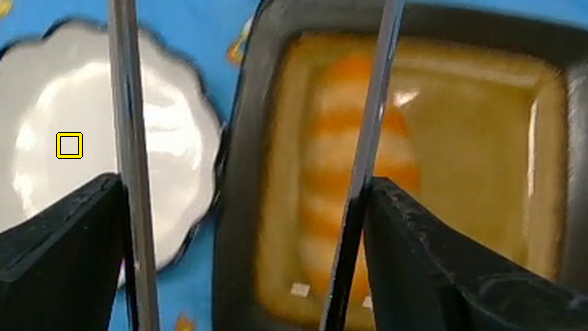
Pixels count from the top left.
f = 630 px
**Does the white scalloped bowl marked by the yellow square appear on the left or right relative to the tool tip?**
Looks like left.

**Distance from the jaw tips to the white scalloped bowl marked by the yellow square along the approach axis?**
Around 13.0 cm to go.

